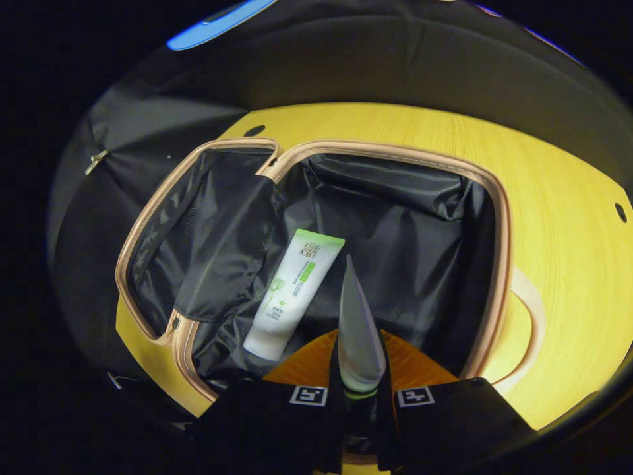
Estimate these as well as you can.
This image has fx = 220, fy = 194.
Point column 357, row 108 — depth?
Approx. 37 centimetres
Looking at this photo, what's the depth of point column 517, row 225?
Approx. 17 centimetres
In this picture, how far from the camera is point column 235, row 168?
Approx. 25 centimetres
